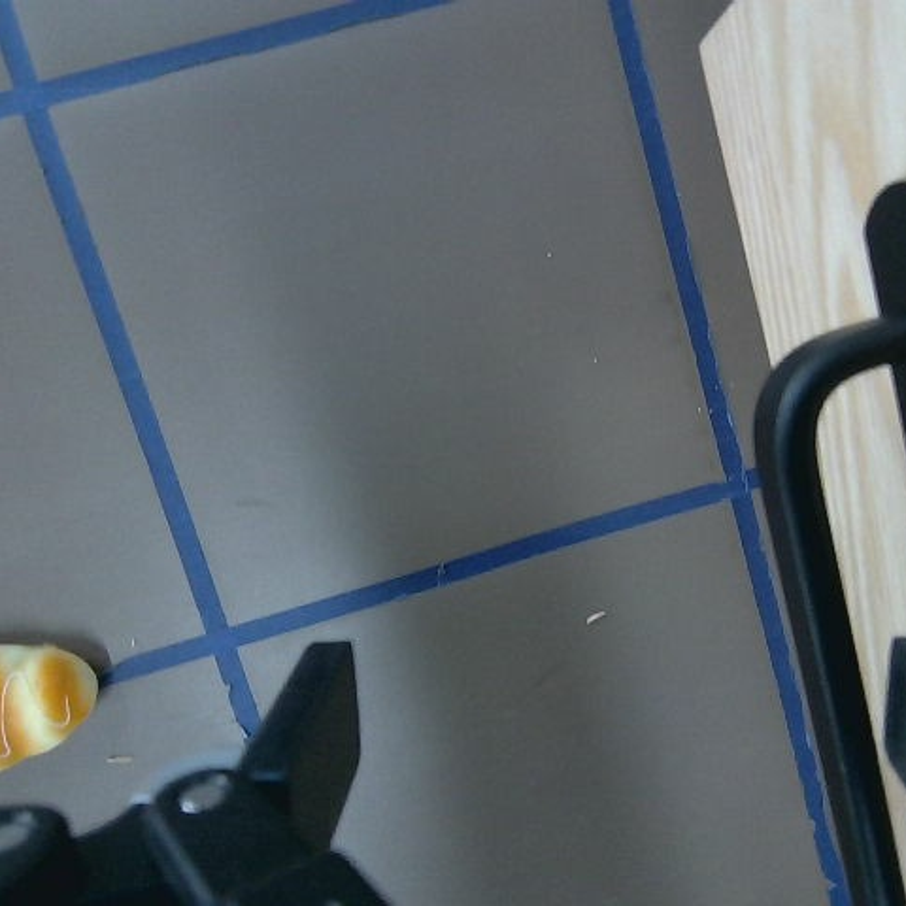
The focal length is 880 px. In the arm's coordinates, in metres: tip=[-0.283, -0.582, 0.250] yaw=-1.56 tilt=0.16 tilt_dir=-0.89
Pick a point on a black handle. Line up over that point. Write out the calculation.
Black handle: at (825, 569)
Going straight down, the gripper lands at: (528, 482)
Offset right in the picture ≈ 0.030 m
Offset up in the picture ≈ 0.021 m, ignoring height (the point only appears below the landing spot because of the viewpoint)
Picture right, in the arm's axes = (cos(yaw), sin(yaw)) = (cos(-1.56), sin(-1.56)) = (0.011, -1.000)
Picture up, in the arm's axes = (-sin(yaw), cos(yaw)) = (1.000, 0.011)
Move = offset right × picture right + offset up × picture up = 0.030 × (0.011, -1.000) + 0.021 × (1.000, 0.011) = (0.021, -0.030) m
Target = tip + move = (-0.283, -0.582) + (0.021, -0.030) = (-0.262, -0.612) m
Distance to move = √(0.021² + (-0.030)²) = 0.037 m
Lined up before the move (within 0.02 m)? 0.037 ≥ 0.02, so no
